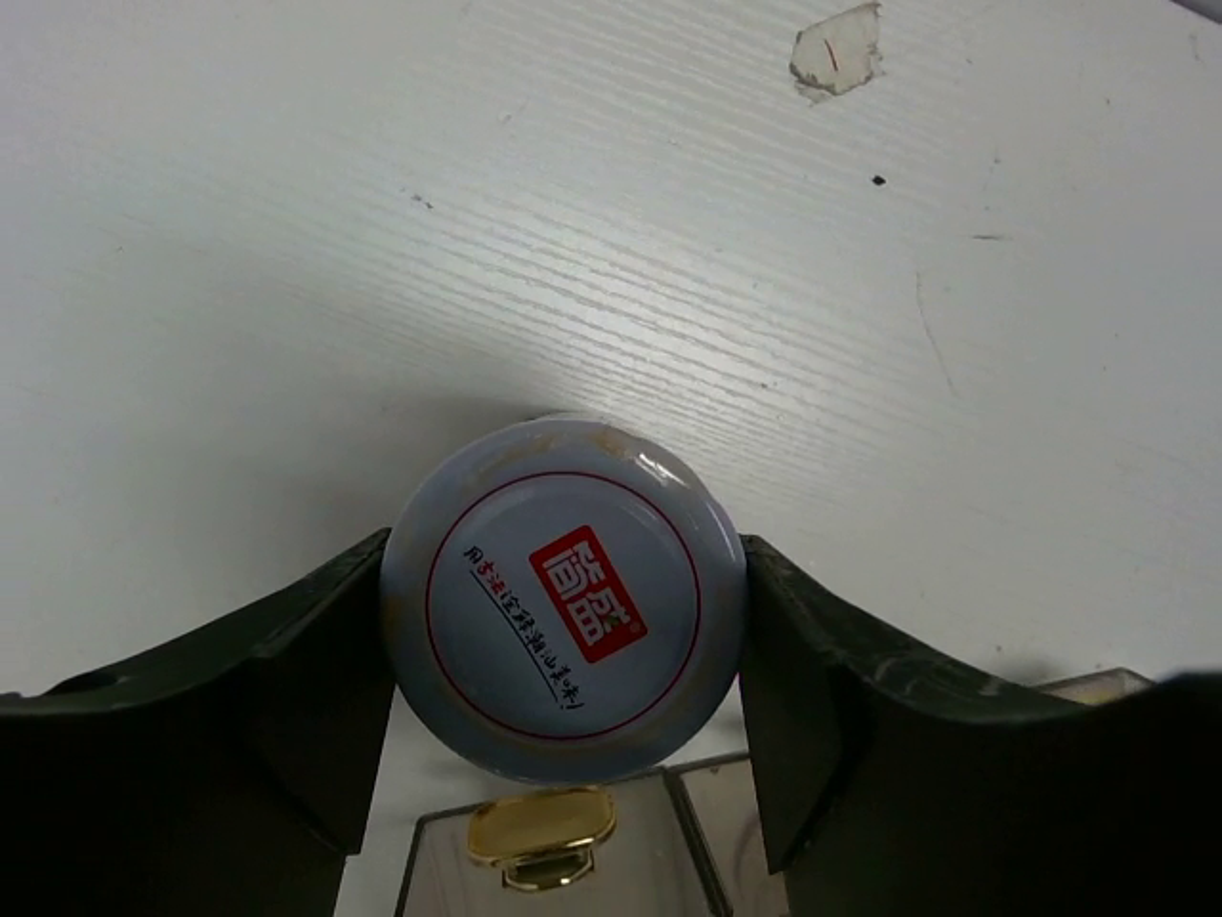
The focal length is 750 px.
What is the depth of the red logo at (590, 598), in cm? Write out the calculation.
True span: about 2.0 cm
Edges: (558, 540), (619, 648)
Apparent span = sqrt((619 - 558)^2 + (648 - 540)^2) = 124 px
Depth = focal length * true span / apparent span = 750 * 2.0 / 124 = 12.1 cm
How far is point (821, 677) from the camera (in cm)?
8.6
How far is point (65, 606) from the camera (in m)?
0.206
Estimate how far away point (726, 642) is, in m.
0.123
